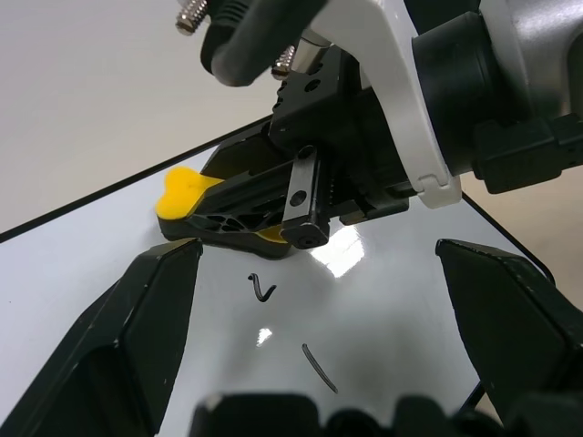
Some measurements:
Am I right that the point at 400,341 is closer to the camera than the point at 114,374, or not?
a) No b) Yes
a)
Range to the point at 544,36?
a) 4.4 cm b) 9.0 cm c) 3.1 cm d) 6.3 cm
b)
Where along the depth axis is the drawings @ 262,299, counting from the camera?
a) 17.4 cm b) 3.5 cm c) 10.2 cm d) 6.0 cm
a)
What's the distance to the eraser @ 183,196 from the camera position?
a) 9.9 cm b) 18.0 cm c) 5.5 cm
b)
